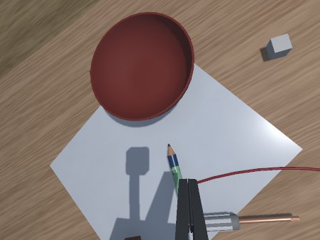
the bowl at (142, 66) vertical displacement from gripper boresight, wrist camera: Up: 81 mm
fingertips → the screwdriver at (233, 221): 107 mm
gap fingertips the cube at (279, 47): 208 mm
